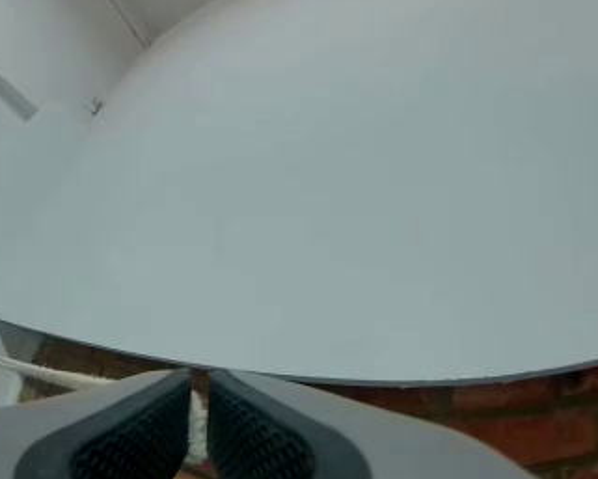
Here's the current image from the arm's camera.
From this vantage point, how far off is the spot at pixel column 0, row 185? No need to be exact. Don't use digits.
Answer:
five hundred eight millimetres
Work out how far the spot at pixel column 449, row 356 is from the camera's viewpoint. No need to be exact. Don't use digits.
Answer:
one hundred seventy-nine millimetres
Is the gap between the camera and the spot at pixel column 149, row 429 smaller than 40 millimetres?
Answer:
no
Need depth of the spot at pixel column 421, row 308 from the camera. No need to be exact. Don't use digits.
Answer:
two hundred one millimetres
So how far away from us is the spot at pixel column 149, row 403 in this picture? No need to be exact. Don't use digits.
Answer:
seventy millimetres
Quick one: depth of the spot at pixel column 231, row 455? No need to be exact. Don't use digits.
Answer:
eighty-five millimetres
